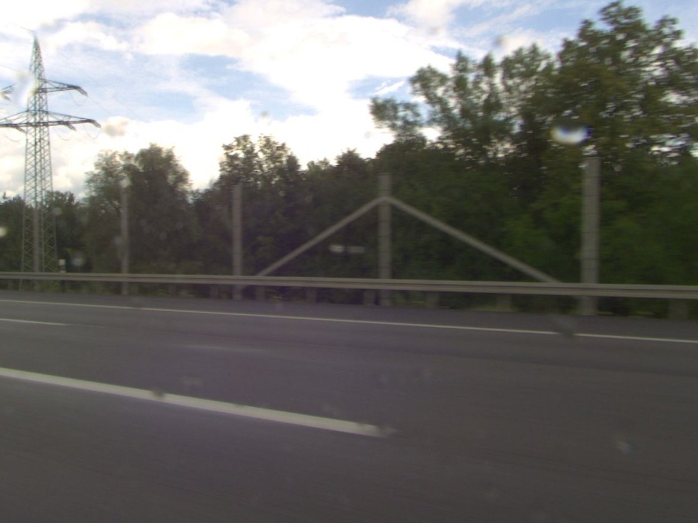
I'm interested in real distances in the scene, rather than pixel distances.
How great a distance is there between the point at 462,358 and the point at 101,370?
5.06 meters

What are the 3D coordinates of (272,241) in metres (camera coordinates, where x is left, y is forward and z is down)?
(6.74, 51.39, -1.64)

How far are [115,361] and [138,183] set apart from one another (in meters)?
46.3

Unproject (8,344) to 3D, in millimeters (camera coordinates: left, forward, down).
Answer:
(5646, 9209, 1340)

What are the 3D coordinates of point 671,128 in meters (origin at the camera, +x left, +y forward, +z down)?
(-17.57, 35.85, -7.09)

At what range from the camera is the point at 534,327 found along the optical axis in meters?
13.0

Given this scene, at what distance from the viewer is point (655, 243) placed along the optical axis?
36.4m

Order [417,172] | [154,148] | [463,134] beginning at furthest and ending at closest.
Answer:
[417,172] → [154,148] → [463,134]

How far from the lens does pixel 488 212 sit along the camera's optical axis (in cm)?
4125

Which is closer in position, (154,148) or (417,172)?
(154,148)

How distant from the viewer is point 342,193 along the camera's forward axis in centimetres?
4874

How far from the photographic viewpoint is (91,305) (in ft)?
55.5

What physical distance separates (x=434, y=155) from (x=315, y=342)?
35909 mm

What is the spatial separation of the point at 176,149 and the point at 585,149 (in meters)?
34.9

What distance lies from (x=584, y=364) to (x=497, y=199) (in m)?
30.8

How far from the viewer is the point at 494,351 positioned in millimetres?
9619

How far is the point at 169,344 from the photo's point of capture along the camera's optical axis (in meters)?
9.61

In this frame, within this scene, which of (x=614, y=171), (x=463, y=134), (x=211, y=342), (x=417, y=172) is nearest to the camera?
(x=211, y=342)

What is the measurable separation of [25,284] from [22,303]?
1270 centimetres

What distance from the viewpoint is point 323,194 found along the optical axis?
4991 cm

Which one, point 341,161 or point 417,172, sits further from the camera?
point 341,161

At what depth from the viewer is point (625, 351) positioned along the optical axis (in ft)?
33.0
